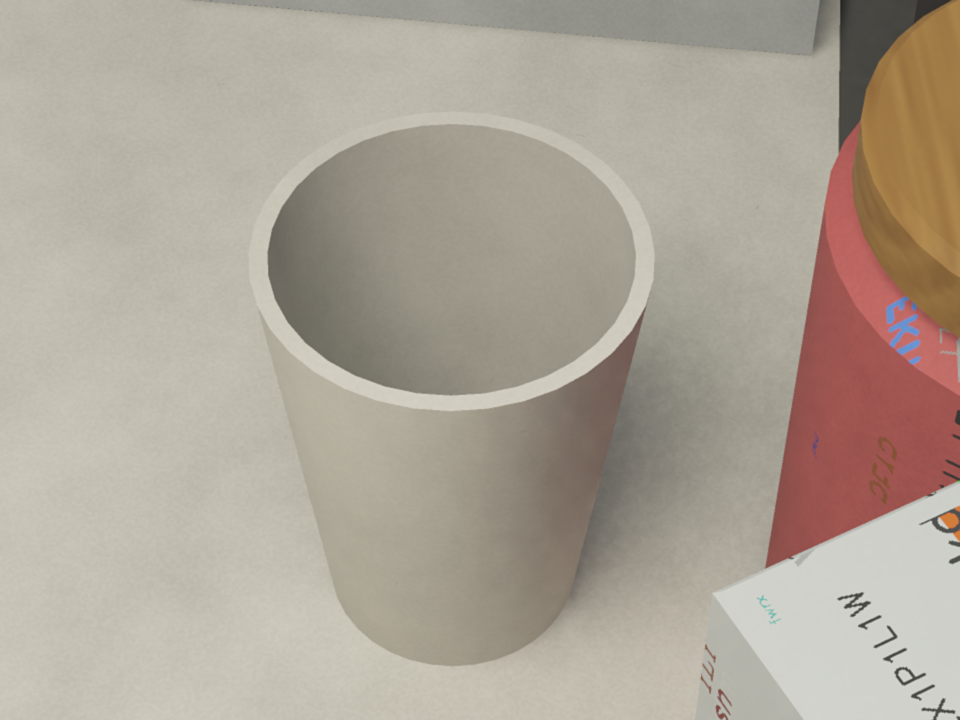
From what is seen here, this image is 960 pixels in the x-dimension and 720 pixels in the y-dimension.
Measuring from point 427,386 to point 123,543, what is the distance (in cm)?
6.5

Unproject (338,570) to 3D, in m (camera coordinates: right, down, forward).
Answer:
(-0.025, 0.038, 0.436)

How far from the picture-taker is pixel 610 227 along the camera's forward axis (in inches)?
16.00

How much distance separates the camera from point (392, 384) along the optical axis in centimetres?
45.0

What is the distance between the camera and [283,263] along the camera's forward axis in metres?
0.404

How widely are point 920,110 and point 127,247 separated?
0.210 metres

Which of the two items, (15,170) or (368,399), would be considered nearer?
(368,399)

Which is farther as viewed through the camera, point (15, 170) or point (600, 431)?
point (15, 170)

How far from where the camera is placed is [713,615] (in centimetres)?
28.2

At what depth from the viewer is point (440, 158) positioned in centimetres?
41.8

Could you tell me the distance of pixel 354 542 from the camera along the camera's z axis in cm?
41.8

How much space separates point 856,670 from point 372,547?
6.10 inches

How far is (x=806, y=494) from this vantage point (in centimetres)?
39.6

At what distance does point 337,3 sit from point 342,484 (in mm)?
183

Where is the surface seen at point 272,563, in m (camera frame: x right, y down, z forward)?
(-0.039, 0.038, 0.459)

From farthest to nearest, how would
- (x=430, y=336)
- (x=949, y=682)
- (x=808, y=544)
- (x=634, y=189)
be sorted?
(x=634, y=189)
(x=430, y=336)
(x=808, y=544)
(x=949, y=682)

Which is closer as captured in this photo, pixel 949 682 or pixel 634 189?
pixel 949 682

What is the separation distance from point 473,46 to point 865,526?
0.936 ft

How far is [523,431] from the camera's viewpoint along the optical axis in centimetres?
38.2

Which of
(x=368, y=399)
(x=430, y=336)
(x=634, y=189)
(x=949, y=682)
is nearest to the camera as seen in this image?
(x=949, y=682)

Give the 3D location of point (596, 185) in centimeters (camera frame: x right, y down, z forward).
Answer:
(1.9, -2.9, 40.6)

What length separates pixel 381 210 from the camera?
16.61 inches

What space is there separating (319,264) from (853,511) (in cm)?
10.2
